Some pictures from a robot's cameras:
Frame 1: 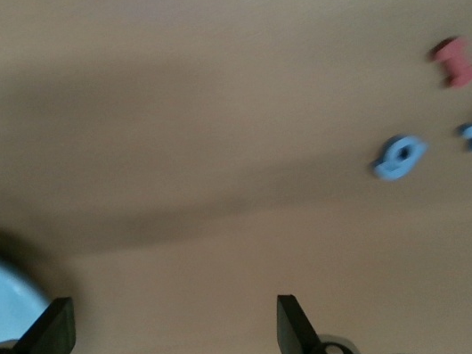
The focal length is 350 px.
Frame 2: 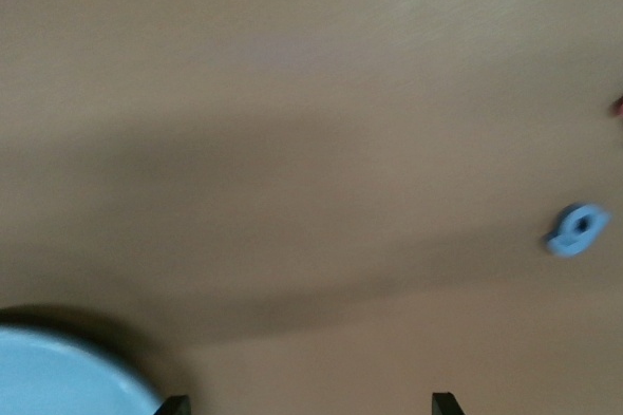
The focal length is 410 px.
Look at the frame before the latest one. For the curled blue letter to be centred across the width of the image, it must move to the left.
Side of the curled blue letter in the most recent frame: right.
